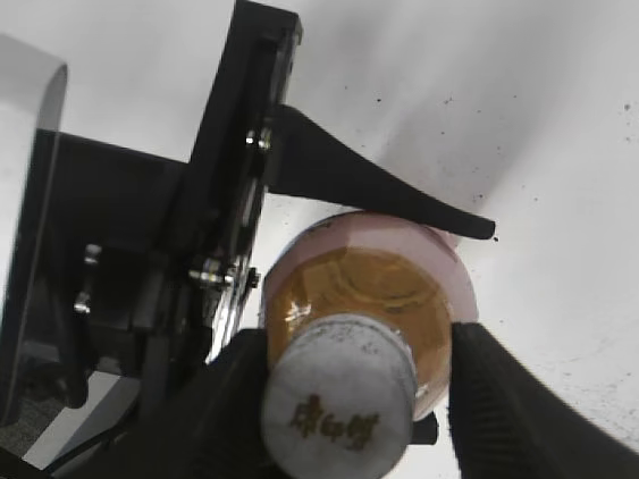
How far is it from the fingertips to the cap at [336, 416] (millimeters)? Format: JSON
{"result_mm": 22}
